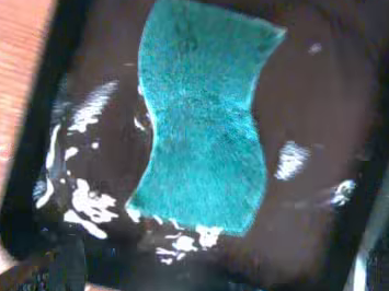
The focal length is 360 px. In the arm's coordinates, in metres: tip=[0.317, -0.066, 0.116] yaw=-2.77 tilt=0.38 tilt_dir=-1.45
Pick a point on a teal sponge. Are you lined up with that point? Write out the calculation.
Teal sponge: pixel (204, 114)
Where the gripper would land: (206, 169)
Gap right in the image ≈ -0.002 m
Gap up in the image ≈ 0.033 m
Image right, in the arm's axes = (cos(yaw), sin(yaw)) = (cos(-2.77), sin(-2.77)) = (-0.932, -0.363)
Image up, in the arm's axes = (-sin(yaw), cos(yaw)) = (0.363, -0.932)
Move = gap right * image right + gap up * image up = -0.002 * (-0.932, -0.363) + 0.033 * (0.363, -0.932) = (0.014, -0.030) m
Goal = tip + move = (0.317, -0.066) + (0.014, -0.030) = (0.331, -0.096) m
Length of the move = sqrt(0.014^2 + (-0.030)^2) = 0.033 m
Lined up (within 0.02 m)? 0.033 >= 0.02, so no
